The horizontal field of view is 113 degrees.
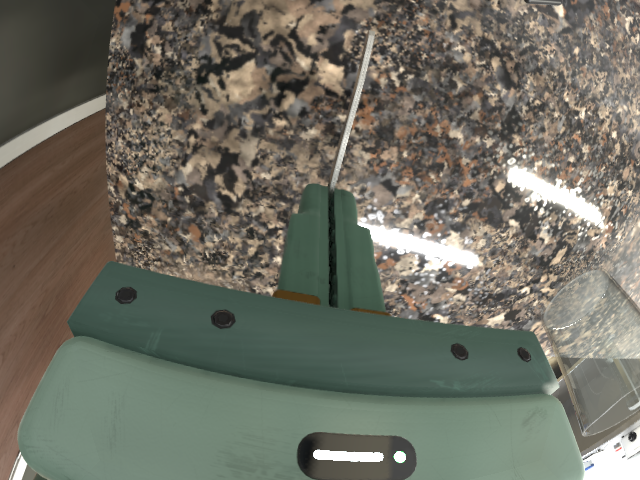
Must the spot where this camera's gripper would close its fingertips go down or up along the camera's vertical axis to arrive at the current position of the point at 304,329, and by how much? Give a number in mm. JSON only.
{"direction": "down", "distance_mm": 34}

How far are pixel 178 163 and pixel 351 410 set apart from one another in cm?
21.3

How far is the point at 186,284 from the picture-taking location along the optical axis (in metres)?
0.06

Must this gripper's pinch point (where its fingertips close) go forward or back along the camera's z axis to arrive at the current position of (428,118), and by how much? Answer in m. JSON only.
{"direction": "forward", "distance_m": 0.040}

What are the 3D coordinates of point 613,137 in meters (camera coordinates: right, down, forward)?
(0.244, -0.085, 0.183)

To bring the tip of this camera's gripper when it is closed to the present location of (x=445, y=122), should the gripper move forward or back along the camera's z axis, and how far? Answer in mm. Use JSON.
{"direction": "forward", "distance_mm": 41}

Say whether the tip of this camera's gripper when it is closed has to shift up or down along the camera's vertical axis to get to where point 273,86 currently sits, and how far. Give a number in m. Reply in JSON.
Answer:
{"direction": "up", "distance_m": 0.078}

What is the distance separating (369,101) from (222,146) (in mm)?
101

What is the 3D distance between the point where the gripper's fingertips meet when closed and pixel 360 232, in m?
0.04

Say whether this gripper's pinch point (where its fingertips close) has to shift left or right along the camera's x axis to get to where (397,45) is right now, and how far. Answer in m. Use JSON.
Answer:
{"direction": "right", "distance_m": 0.043}

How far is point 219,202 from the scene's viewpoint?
232 mm

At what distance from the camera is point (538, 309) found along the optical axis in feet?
0.98

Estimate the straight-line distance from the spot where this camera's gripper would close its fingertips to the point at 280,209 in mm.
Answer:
89

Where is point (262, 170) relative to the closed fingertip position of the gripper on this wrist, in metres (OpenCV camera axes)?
(-0.042, -0.031, 0.065)

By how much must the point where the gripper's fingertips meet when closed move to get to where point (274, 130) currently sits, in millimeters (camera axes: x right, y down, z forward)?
(-32, -54, 48)

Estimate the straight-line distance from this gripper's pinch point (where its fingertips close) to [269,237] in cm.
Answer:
10.7

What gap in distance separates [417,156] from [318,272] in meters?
0.14

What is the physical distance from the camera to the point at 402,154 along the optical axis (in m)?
0.21

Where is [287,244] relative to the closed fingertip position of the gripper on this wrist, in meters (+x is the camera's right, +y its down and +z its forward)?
(-0.013, 0.018, -0.047)

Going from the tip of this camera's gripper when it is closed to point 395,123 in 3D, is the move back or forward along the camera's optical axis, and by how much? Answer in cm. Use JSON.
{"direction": "forward", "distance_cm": 4.3}
